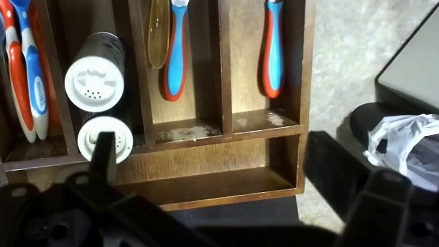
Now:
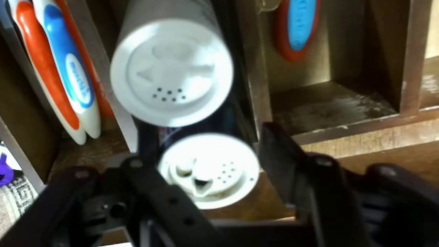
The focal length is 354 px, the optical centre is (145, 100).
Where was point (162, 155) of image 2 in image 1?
[82, 126]
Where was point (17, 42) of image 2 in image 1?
[4, 65]
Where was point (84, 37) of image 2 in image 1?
[50, 66]
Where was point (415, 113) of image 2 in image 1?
[231, 135]
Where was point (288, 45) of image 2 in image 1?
[168, 91]
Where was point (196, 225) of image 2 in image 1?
on the gripper
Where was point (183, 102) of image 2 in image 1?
[99, 99]
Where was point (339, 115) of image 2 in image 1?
[193, 134]
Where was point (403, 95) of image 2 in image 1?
[223, 123]
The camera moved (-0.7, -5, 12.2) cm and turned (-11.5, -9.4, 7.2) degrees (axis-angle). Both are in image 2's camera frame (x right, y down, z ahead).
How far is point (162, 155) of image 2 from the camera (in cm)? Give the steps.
Same point in image 1: (82, 126)
Lens distortion: small
With the camera's turn undone = (82, 126) rotated by (11.5, 9.4, -7.2) degrees = (140, 59)
Shift in y = 59 - 155 = -96 px
Pixels from centre = 59 - 100 = -41 px
Depth = (focal length · move down - pixels from centre · move ahead) / shift = (354 · (-5) - (-41) · 12.2) / (-96) = (-1770 - (-500.2)) / (-96) = -1269.8 / (-96) = 13.2 cm
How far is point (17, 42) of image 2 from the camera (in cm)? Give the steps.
Same point in image 1: (4, 65)
Lens distortion: small
With the camera's turn undone = (4, 65) rotated by (11.5, 9.4, -7.2) degrees = (56, 9)
Shift in x = 56 - 17 = 39 px
Pixels from centre = 56 - 145 = -89 px
Depth = (focal length · move right - pixels from centre · move ahead) / shift = (354 · (-0.7) - (-89) · 12.2) / 39 = (-247.8 - (-1085.8)) / 39 = 838 / 39 = 21.5 cm
